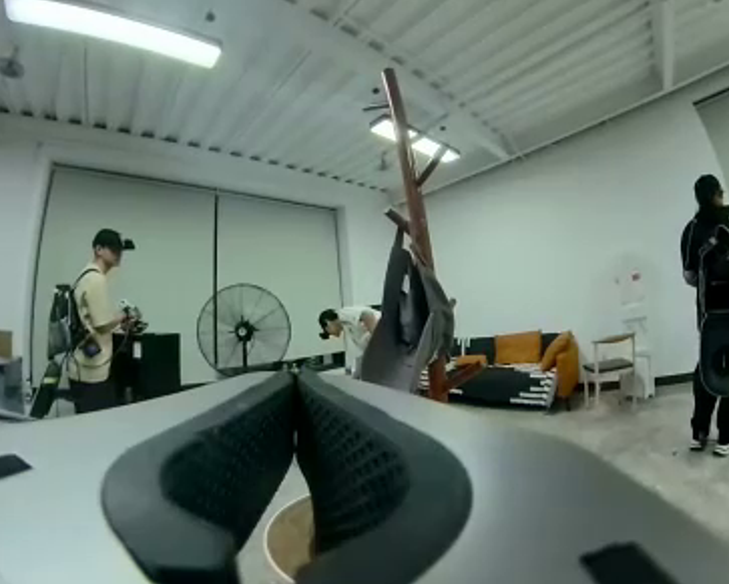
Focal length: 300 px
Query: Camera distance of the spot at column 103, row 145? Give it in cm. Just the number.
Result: 227.7
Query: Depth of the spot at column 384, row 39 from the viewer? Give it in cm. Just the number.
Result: 191.8
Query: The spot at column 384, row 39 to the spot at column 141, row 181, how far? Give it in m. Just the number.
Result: 3.128
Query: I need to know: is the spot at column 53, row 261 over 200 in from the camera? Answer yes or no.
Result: no
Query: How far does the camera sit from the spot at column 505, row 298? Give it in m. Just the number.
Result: 4.248
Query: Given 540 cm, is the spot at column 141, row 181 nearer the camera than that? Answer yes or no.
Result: yes
